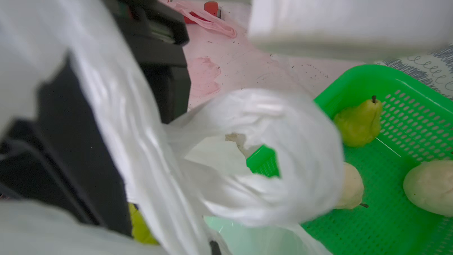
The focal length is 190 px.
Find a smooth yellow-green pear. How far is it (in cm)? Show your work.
Pixel: (357, 121)
Endpoints: (355, 106), (371, 141)
Apparent span = √((371 - 355)² + (141 - 106)²) = 38 px
Actual span ≈ 6.5 cm
Distance = focal length × actual span / apparent span = 190 × 6.5 / 38 = 32.5 cm
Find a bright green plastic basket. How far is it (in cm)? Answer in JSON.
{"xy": [406, 251], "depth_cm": 27.4}
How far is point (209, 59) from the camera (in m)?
0.448
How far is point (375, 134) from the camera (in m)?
0.311
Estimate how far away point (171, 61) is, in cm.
8.3
